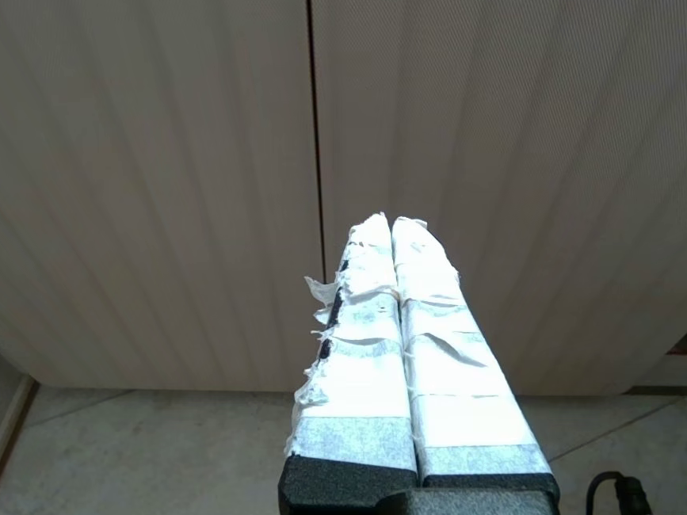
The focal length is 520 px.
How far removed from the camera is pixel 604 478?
0.713 metres

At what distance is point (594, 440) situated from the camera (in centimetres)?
75.3

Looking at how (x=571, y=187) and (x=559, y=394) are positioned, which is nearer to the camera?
(x=571, y=187)

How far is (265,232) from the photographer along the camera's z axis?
469 millimetres

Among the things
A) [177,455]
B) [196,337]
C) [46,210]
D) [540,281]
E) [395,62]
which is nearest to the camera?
[395,62]

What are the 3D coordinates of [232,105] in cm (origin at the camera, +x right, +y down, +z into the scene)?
(-7.7, -10.6, 36.4)

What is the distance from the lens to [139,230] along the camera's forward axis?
47.2 cm

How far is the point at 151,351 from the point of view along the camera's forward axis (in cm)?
66.0

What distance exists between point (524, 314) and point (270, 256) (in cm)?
29.1

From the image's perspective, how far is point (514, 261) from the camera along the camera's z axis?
1.633ft

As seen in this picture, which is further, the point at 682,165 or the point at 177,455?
the point at 177,455

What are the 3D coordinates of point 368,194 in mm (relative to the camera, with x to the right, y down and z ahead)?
(21, -52, 428)

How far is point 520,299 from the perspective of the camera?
0.548 meters

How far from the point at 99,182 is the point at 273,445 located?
481mm

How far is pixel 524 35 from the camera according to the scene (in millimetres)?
319

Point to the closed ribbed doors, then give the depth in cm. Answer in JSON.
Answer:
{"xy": [552, 134], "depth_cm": 37.7}

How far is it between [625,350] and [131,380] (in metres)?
0.663

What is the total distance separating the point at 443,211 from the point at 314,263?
13.7cm
